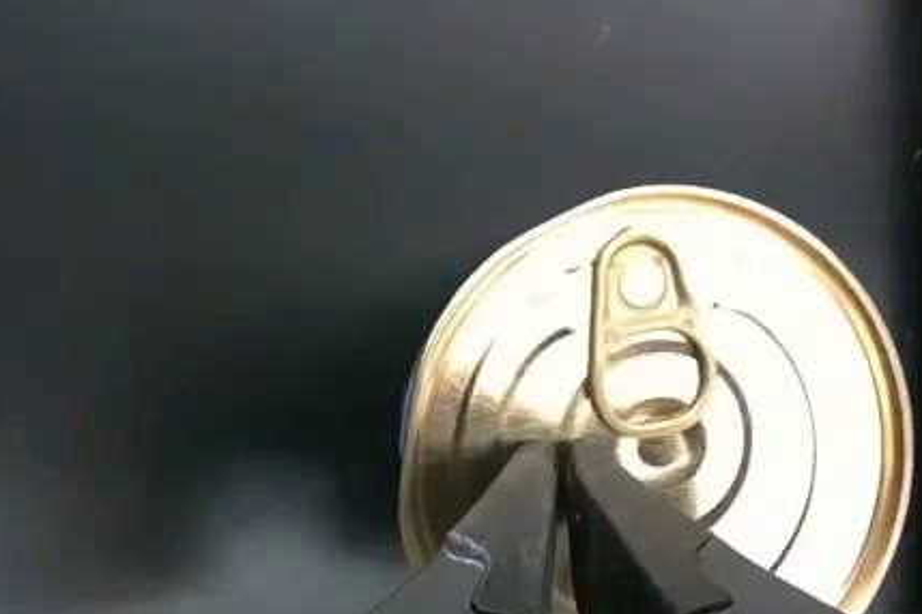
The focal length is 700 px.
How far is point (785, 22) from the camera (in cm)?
16.1
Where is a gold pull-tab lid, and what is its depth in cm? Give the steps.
Pixel: (643, 303)
Opposite edges: (651, 235), (651, 436)
Span in pixels = 436 − 235 = 201 px
True span ≈ 3.1 cm
Depth = focal length × true span ÷ span in pixels = 700 × 3.1 ÷ 201 = 10.8 cm
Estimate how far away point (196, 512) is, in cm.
14.0
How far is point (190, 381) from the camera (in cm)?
13.9
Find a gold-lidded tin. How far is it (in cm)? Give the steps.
Pixel: (787, 473)
Opposite edges: (423, 360), (909, 417)
Span in pixels = √((909 − 423)² + (417 − 360)²) = 489 px
True span ≈ 8.0 cm
Depth = focal length × true span ÷ span in pixels = 700 × 8.0 ÷ 489 = 11.5 cm
